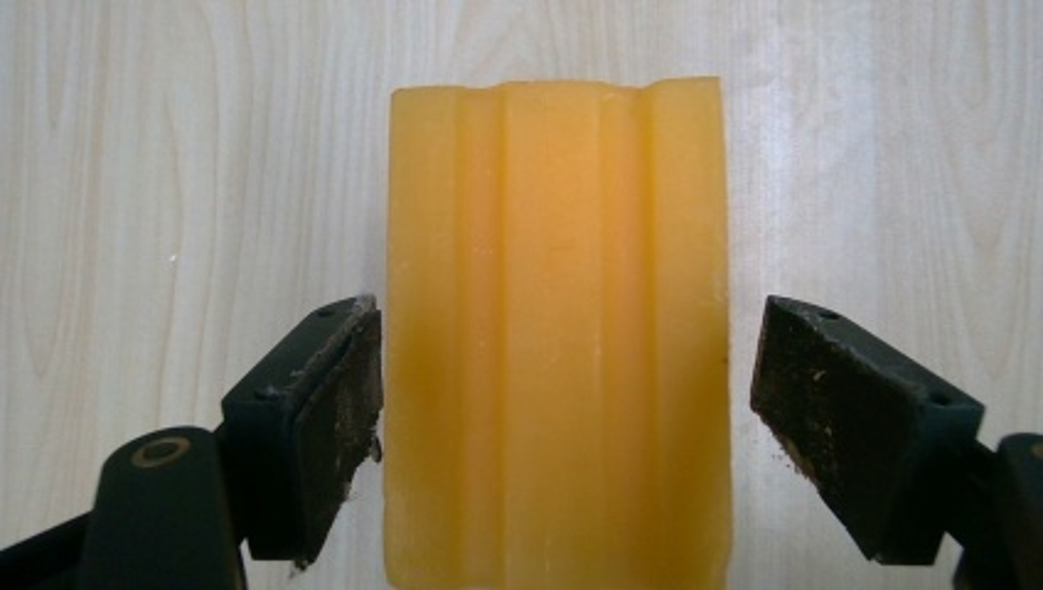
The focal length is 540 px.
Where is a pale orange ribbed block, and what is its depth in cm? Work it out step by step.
Location: (559, 475)
Endpoints: (389, 334), (724, 334)
Apparent size = 724 - 389 = 335 px
Actual size: about 6.8 cm
Depth = focal length * actual size / apparent size = 540 * 6.8 / 335 = 11.0 cm
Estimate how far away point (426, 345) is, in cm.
11.0
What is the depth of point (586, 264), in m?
0.108
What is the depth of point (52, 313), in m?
0.211
